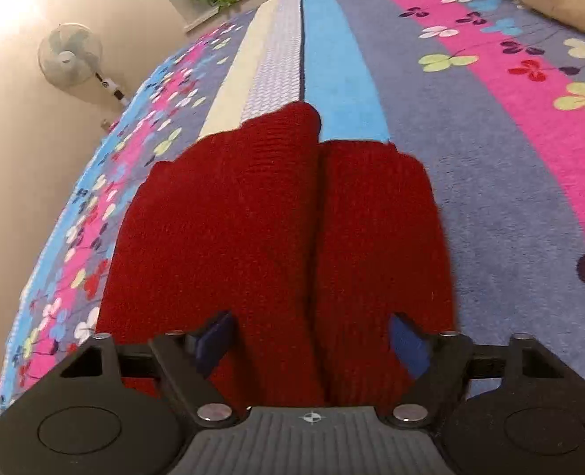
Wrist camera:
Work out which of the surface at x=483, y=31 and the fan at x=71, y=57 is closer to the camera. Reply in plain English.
Closer: the surface at x=483, y=31
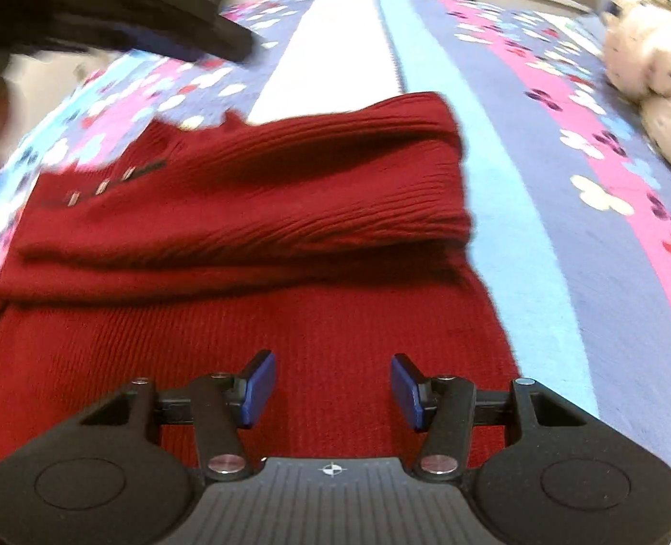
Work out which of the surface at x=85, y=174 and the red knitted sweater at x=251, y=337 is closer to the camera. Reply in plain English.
Closer: the red knitted sweater at x=251, y=337
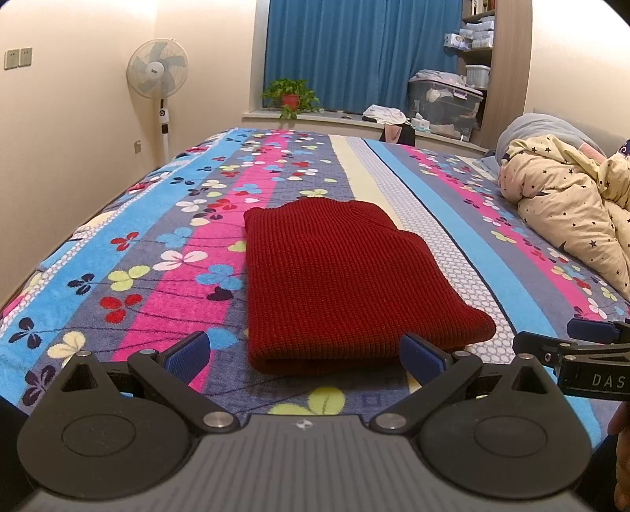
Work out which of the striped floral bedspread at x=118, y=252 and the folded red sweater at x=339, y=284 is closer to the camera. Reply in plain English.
Closer: the folded red sweater
